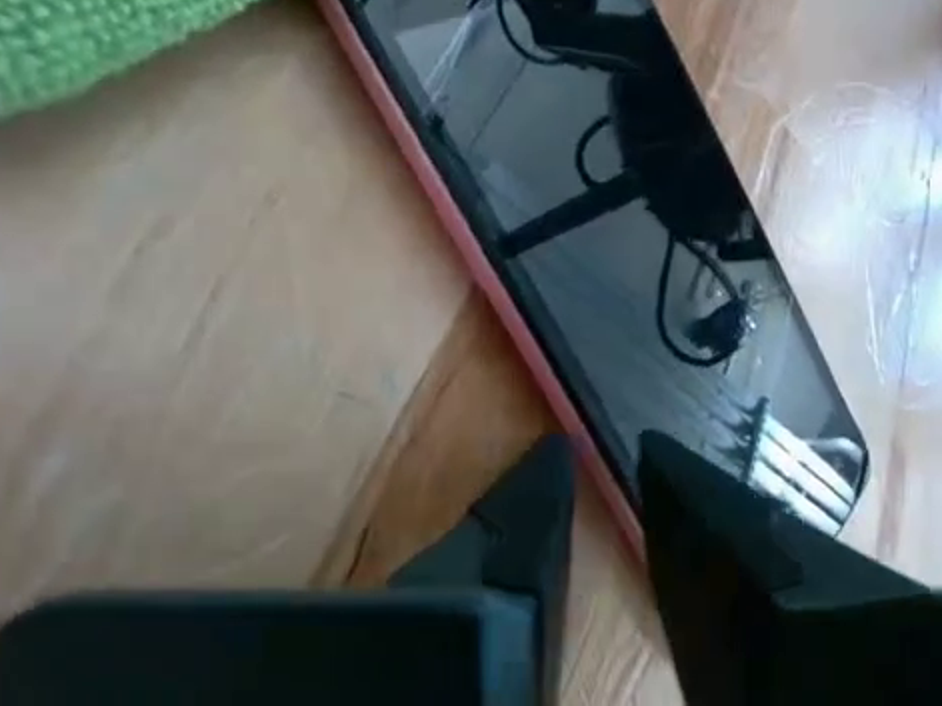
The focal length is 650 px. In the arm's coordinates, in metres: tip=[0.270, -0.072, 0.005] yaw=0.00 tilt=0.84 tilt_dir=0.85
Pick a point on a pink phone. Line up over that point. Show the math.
Pink phone: at (531, 87)
Where the gripper would land: (603, 466)
Error right in the image ≈ -0.018 m
Error up in the image ≈ 0.066 m
Image right, in the arm's axes = (cos(yaw), sin(yaw)) = (cos(0.00), sin(0.00)) = (1.000, 0.000)
Image up, in the arm's axes = (-sin(yaw), cos(yaw)) = (0.000, 1.000)
Move = error right × image right + error up × image up = -0.018 × (1.000, 0.000) + 0.066 × (0.000, 1.000) = (-0.018, 0.066) m
Goal = tip + move = (0.270, -0.072) + (-0.018, 0.066) = (0.252, -0.006) m
Distance to move = √((-0.018)² + 0.066²) = 0.068 m
Lined up to begin with (within 0.02 m)? 0.068 ≥ 0.02, so no
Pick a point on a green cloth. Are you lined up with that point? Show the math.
Green cloth: at (11, 45)
Where the gripper would land: (603, 466)
Error right in the image ≈ -0.086 m
Error up in the image ≈ 0.039 m
Image right, in the arm's axes = (cos(yaw), sin(yaw)) = (cos(0.00), sin(0.00)) = (1.000, 0.000)
Image up, in the arm's axes = (-sin(yaw), cos(yaw)) = (0.000, 1.000)
Move = error right × image right + error up × image up = -0.086 × (1.000, 0.000) + 0.039 × (0.000, 1.000) = (-0.086, 0.039) m
Goal = tip + move = (0.270, -0.072) + (-0.086, 0.039) = (0.184, -0.033) m
Distance to move = √((-0.086)² + 0.039²) = 0.094 m
Lined up (within 0.02 m)? 0.094 ≥ 0.02, so no
